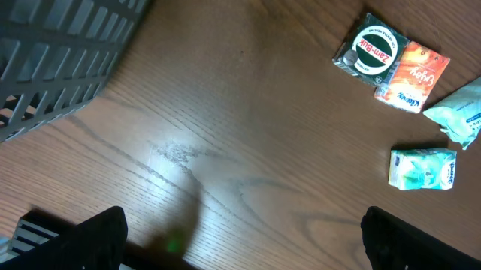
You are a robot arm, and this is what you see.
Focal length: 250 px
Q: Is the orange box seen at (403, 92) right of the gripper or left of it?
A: Right.
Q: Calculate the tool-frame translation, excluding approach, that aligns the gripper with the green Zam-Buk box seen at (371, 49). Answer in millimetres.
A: Shift 154 millimetres to the right and 38 millimetres up.
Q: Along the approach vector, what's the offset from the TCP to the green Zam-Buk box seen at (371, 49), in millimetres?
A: 233 millimetres from the fingertips.
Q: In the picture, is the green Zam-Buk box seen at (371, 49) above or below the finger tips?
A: In the picture, the green Zam-Buk box seen at (371, 49) is above the finger tips.
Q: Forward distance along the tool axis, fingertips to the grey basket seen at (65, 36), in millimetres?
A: 108 millimetres ahead.
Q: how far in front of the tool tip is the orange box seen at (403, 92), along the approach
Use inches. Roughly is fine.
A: 9 inches or so.
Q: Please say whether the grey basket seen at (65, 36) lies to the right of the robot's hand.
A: nope
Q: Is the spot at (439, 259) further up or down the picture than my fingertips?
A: The spot at (439, 259) is further down in the picture.
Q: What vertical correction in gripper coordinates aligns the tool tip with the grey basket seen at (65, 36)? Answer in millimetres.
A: The TCP, moving up or down in the gripper's own frame to center on the grey basket seen at (65, 36), needs to go 61 millimetres up.
